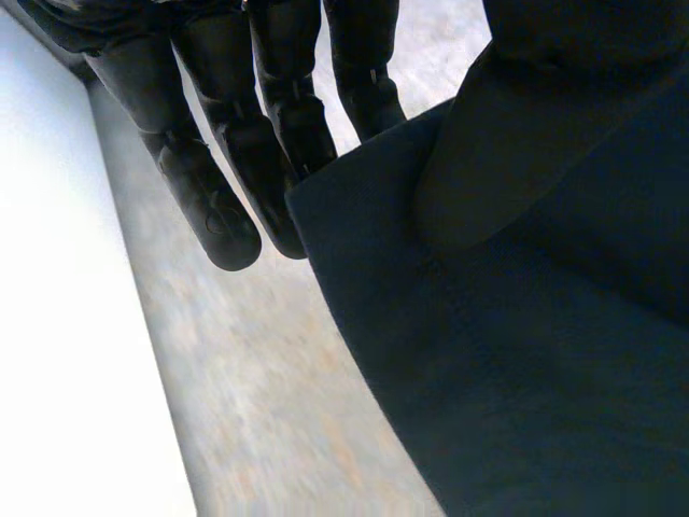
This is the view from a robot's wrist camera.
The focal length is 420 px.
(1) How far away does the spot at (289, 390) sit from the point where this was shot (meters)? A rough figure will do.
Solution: About 0.61 meters.
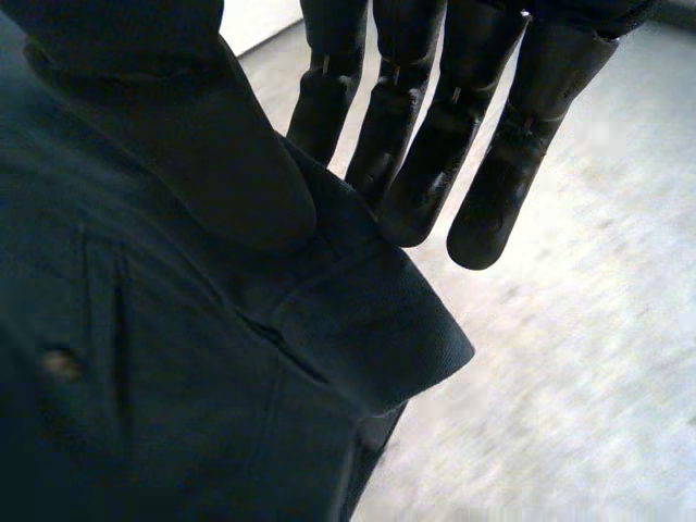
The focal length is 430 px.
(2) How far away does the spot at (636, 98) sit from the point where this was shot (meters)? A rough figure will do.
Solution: About 0.87 meters.
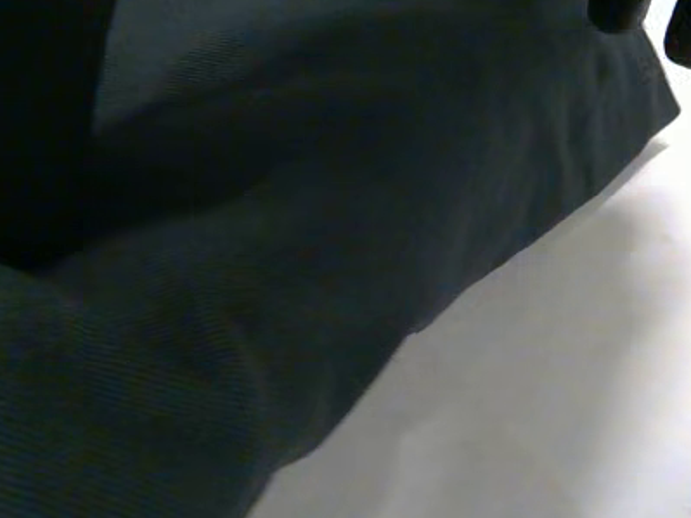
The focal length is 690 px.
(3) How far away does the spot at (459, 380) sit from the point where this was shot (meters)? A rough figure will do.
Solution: About 0.14 meters.
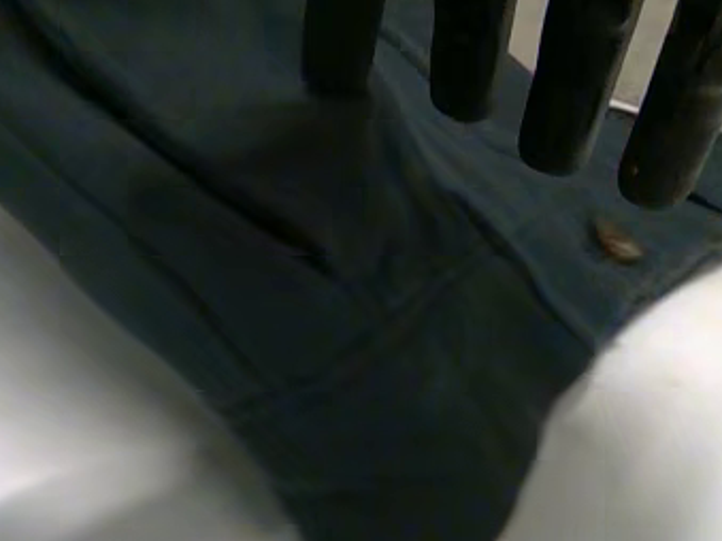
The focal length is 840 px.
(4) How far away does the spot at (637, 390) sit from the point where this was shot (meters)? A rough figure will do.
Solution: About 0.21 meters.
